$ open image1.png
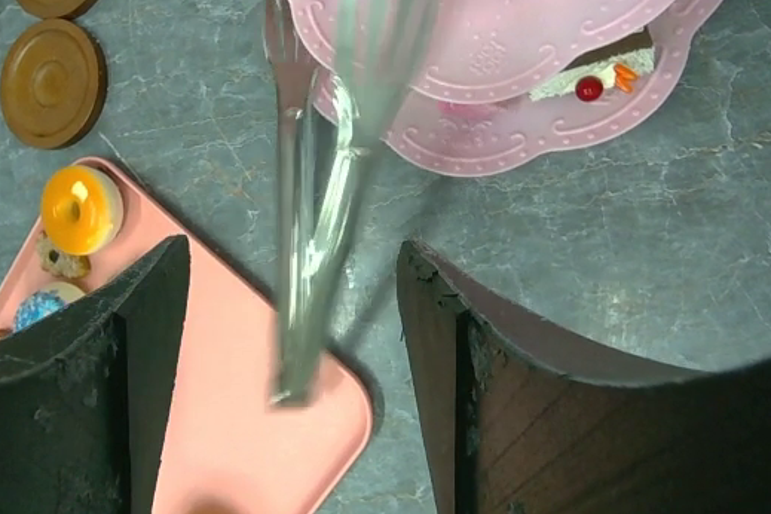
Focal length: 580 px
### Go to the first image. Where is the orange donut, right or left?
left

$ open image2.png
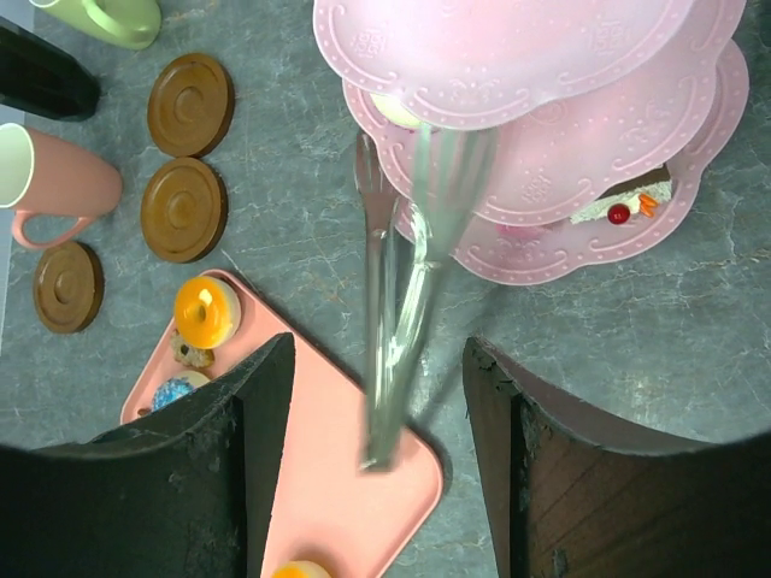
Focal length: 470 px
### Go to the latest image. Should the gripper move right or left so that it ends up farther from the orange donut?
right

